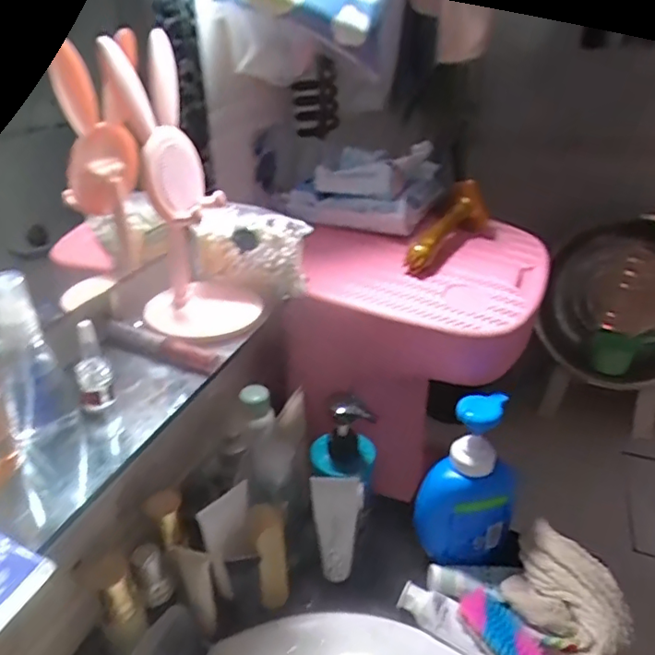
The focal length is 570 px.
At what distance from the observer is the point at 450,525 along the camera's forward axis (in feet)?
2.075

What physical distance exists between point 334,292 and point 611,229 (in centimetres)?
176.3

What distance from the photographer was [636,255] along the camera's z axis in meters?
2.203

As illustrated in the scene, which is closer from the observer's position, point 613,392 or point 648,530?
point 648,530

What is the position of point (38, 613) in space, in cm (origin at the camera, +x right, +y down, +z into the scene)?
(-24.3, 24.1, 48.3)

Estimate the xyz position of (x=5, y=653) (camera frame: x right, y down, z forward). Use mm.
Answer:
(-257, 259, 457)

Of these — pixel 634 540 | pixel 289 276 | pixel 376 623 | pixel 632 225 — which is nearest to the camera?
pixel 289 276

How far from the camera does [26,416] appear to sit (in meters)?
0.355

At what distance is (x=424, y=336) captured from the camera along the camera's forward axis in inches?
23.99

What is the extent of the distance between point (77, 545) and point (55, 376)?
0.240m

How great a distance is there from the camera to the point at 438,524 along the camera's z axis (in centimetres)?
63.7

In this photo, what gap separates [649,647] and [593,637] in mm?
1581

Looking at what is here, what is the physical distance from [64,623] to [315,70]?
661mm

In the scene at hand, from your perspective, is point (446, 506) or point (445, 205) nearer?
point (446, 506)

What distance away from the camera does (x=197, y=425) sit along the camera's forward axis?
65.7 cm

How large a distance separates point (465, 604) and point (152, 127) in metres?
0.546

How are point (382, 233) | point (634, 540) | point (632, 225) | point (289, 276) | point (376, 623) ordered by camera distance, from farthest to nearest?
point (632, 225), point (634, 540), point (382, 233), point (376, 623), point (289, 276)

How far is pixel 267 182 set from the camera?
0.751m

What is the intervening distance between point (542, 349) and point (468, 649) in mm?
1558

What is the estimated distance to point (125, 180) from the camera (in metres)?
0.487

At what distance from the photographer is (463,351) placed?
61.1 centimetres

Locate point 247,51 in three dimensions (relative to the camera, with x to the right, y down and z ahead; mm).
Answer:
(-79, -273, 567)
